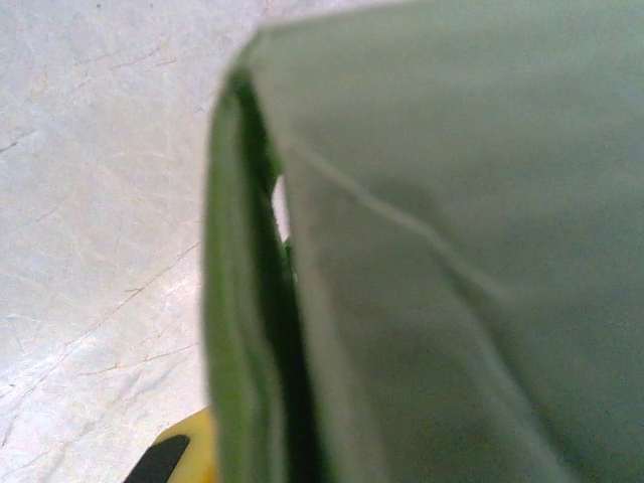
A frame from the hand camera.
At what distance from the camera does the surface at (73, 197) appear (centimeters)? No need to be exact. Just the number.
16

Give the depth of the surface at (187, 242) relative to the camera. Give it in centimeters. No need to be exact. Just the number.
20

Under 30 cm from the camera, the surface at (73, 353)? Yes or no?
yes

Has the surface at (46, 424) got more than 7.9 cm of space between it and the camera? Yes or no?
yes

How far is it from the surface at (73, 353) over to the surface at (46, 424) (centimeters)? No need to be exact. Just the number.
3

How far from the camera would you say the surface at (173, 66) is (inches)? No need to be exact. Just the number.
7

